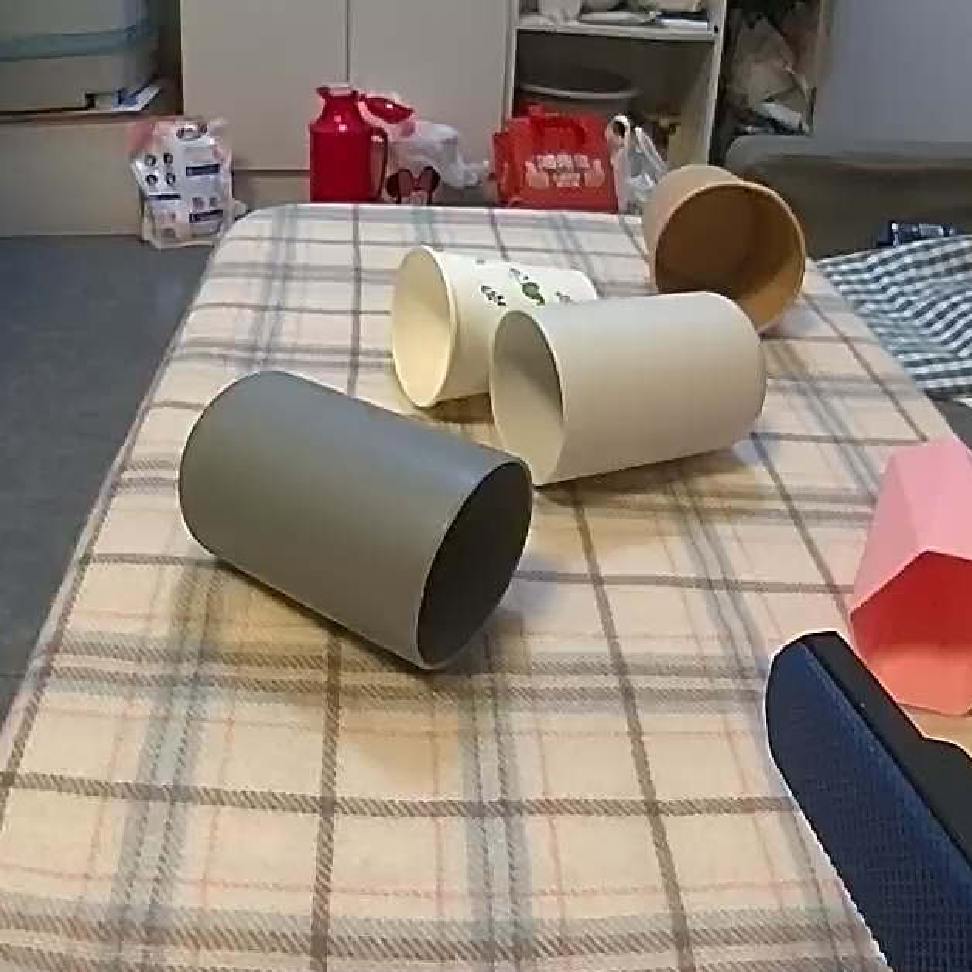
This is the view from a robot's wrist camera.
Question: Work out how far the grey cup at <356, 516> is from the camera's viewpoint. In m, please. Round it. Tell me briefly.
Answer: The depth of the grey cup at <356, 516> is 0.28 meters.

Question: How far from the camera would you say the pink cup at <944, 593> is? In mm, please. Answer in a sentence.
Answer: From where the picture was taken, the pink cup at <944, 593> is about 253 millimeters away.

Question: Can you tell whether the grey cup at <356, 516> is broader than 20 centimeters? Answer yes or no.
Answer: No

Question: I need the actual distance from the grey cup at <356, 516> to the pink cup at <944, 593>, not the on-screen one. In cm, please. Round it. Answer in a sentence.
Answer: Measured in 3D, the distance from the grey cup at <356, 516> to the pink cup at <944, 593> is 19 centimeters.

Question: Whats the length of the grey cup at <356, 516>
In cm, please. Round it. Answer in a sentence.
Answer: At full length, the grey cup at <356, 516> measures close to 12 centimeters.

